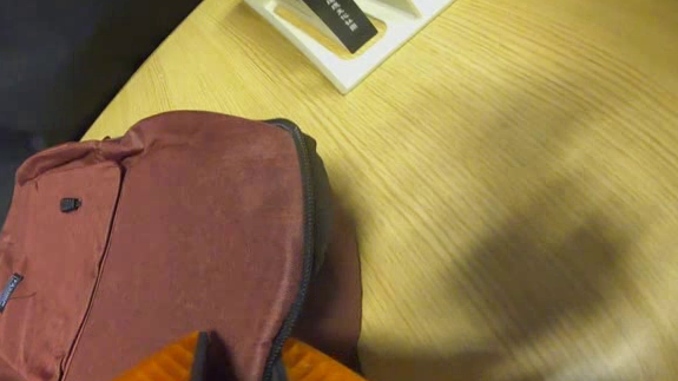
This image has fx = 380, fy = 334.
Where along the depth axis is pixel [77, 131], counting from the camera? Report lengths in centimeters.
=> It's about 59.7 cm away.
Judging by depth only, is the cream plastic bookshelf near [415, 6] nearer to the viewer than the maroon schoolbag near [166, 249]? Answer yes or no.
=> no
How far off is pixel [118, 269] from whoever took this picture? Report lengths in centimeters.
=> Roughly 18.6 cm from the viewpoint.
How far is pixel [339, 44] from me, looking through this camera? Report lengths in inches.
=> It's roughly 11.2 in from the lens.
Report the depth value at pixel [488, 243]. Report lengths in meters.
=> The camera is 0.189 m from pixel [488, 243].
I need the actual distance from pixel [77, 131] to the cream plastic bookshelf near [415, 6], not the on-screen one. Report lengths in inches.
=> Approximately 26.2 in.
